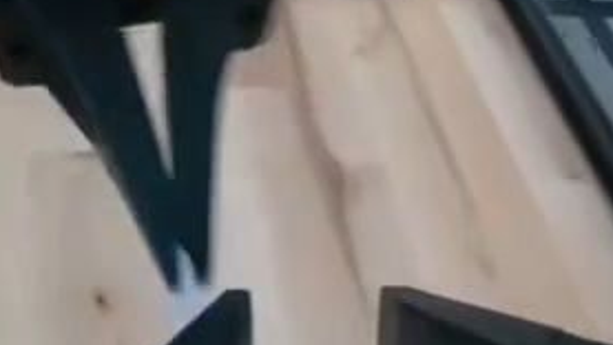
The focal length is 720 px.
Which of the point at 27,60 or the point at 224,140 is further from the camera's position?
the point at 224,140

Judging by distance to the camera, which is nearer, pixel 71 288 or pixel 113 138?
pixel 113 138

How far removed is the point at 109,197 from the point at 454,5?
32.0cm

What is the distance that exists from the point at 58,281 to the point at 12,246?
32 mm

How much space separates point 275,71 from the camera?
0.48 meters

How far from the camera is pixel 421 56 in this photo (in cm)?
52.1

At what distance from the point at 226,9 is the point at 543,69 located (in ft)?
1.41

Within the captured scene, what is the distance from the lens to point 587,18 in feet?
6.17

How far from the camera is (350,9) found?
53.7 cm

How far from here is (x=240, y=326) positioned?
3.57 inches

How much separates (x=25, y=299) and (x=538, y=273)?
0.28 m

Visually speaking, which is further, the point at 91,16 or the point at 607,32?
the point at 607,32

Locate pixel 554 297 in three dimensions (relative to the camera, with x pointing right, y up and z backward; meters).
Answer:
(0.139, -0.071, -0.416)

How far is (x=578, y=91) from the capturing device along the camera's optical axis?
1.675 ft

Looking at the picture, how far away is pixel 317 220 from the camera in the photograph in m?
0.41

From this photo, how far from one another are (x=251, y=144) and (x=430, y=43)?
175 millimetres

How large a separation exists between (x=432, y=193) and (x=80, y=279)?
0.704ft

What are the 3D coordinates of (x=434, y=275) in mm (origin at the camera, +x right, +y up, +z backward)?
(71, -58, -407)

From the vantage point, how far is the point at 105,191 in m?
0.39

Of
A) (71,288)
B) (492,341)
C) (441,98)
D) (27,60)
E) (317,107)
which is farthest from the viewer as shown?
(441,98)

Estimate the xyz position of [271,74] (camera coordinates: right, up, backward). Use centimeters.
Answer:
(-2.5, 6.5, -47.7)

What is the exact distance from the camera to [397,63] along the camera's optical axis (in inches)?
20.11

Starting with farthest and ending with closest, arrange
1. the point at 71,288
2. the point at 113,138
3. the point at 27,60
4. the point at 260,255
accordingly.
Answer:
the point at 260,255 > the point at 71,288 > the point at 27,60 > the point at 113,138
